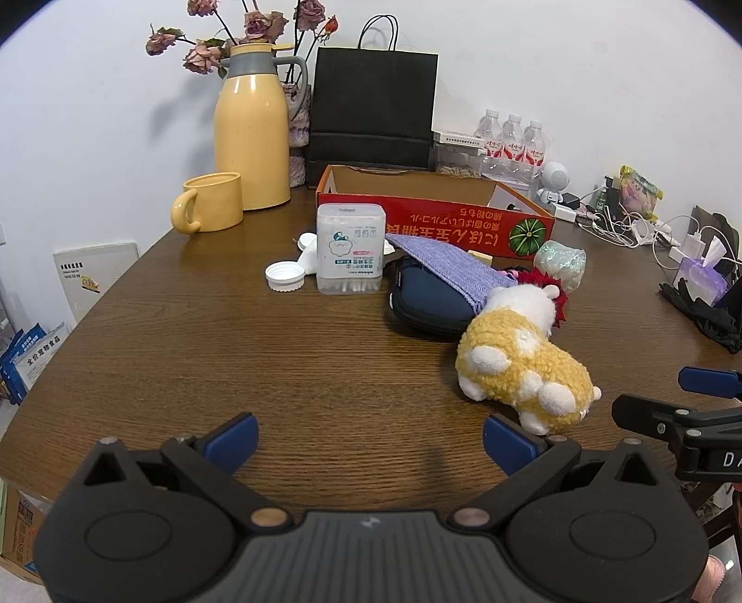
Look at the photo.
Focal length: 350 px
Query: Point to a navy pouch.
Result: (431, 297)
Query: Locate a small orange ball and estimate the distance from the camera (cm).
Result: small orange ball not found
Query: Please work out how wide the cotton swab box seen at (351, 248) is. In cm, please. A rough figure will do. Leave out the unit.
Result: 6
